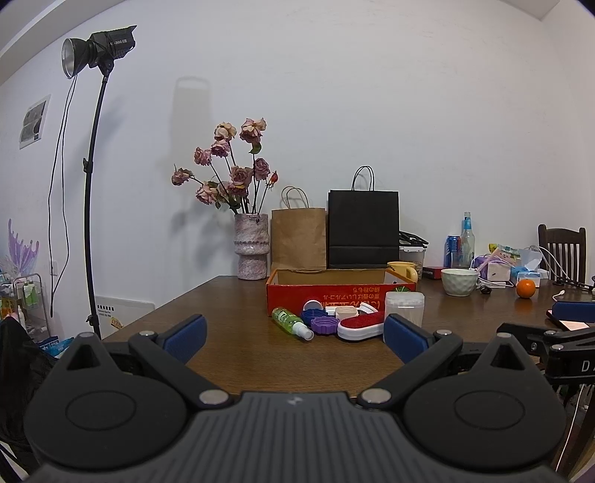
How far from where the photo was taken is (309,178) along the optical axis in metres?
1.064

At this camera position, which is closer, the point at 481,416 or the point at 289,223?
the point at 481,416

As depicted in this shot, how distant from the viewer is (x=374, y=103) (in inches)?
40.06

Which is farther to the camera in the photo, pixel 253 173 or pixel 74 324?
pixel 74 324

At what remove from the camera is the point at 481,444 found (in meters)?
0.036

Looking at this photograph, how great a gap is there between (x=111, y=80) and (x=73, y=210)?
2.528 feet

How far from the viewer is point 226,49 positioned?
104.2 cm

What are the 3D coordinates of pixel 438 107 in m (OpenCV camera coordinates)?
(0.626, -0.620, 0.993)

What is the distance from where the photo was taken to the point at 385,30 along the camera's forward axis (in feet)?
3.211

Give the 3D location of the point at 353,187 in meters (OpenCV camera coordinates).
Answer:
(0.222, -0.236, 1.050)

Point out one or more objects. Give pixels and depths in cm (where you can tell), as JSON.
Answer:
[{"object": "container", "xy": [404, 308]}, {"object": "bottle", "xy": [292, 321], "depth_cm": 48.0}]

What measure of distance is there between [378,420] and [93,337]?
94mm

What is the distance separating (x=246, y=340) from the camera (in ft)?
1.474

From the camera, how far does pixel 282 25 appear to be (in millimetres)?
1013

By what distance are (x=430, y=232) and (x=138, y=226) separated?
128.5 centimetres

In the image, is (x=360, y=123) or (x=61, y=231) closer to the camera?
(x=360, y=123)

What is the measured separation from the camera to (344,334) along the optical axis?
44.0 centimetres

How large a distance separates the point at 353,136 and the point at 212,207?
2.110ft
